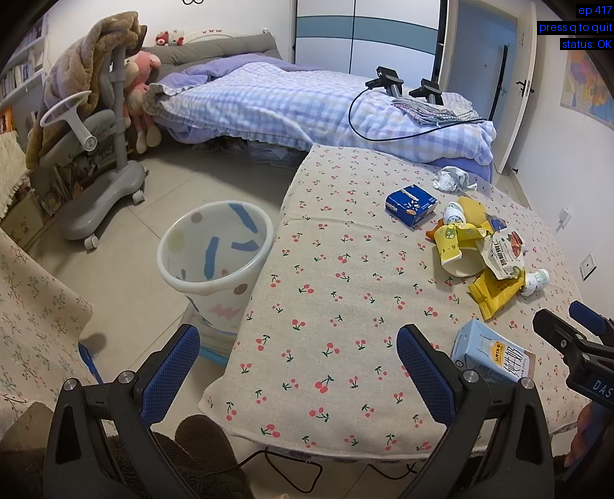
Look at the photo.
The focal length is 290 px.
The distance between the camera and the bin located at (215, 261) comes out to 479 mm.
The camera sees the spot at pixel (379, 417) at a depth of 174 mm.
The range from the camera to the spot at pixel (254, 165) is 1114 mm.
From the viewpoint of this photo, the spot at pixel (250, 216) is 400 mm away.
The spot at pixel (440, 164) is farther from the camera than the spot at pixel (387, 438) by 347 mm.
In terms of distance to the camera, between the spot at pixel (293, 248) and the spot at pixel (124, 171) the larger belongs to the spot at pixel (124, 171).
